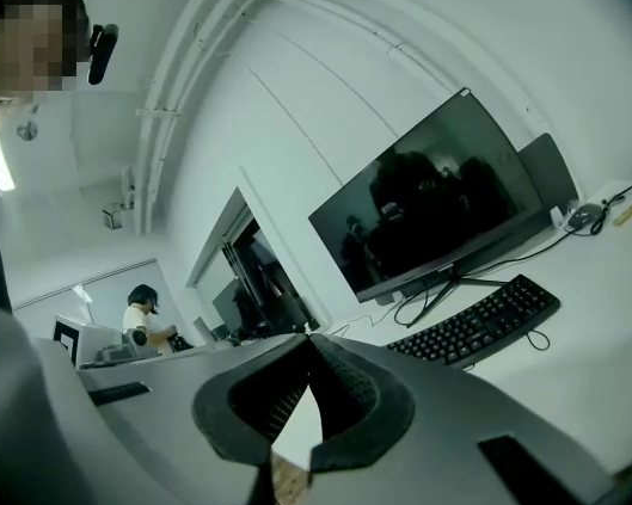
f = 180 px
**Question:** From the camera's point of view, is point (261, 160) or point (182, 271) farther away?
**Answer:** point (182, 271)

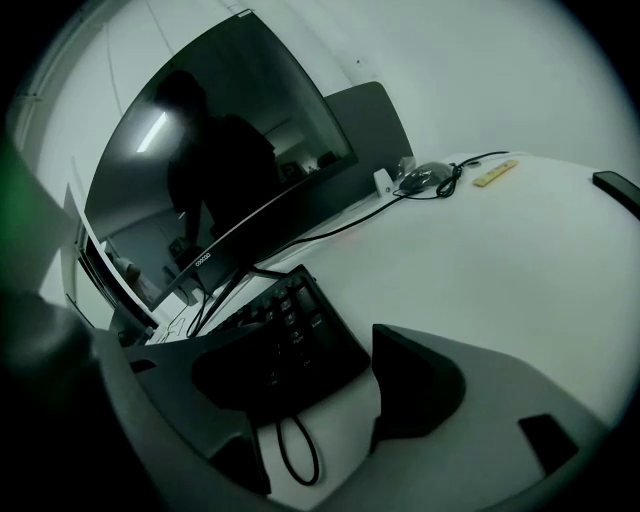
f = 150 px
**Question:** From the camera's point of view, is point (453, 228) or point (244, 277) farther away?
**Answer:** point (244, 277)

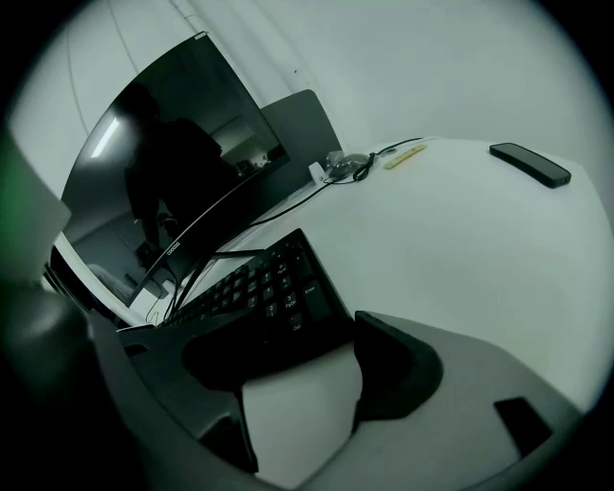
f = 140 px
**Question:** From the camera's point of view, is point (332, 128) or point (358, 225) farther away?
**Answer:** point (332, 128)

